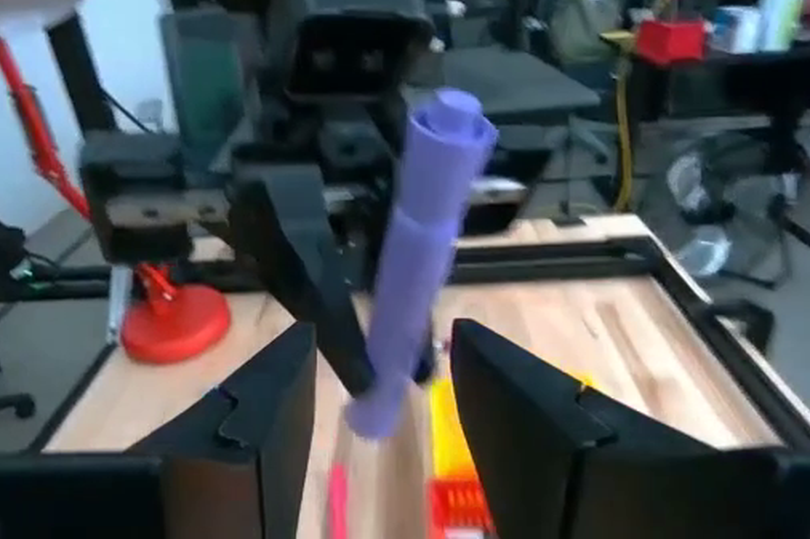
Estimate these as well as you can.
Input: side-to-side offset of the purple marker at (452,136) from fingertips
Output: 1.4 centimetres to the right
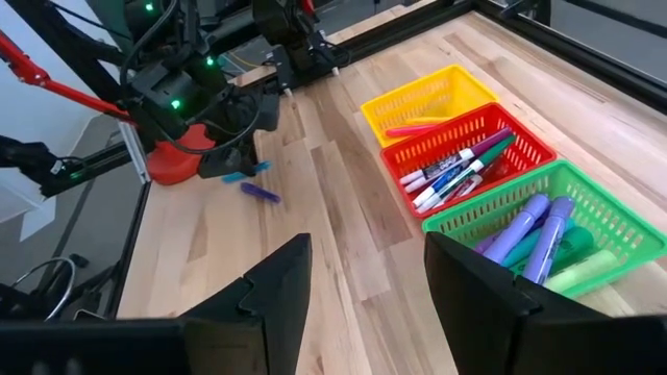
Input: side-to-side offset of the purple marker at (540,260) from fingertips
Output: 16.0 centimetres to the right
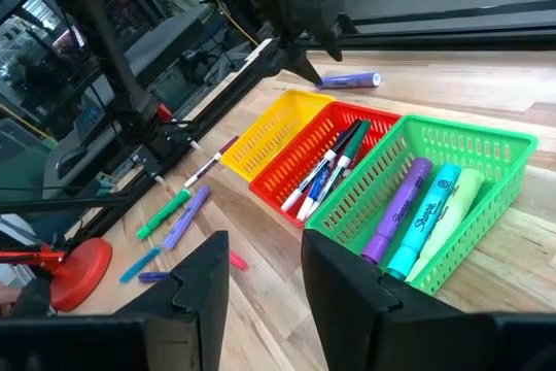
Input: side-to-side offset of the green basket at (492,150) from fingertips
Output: 19.5 centimetres to the right
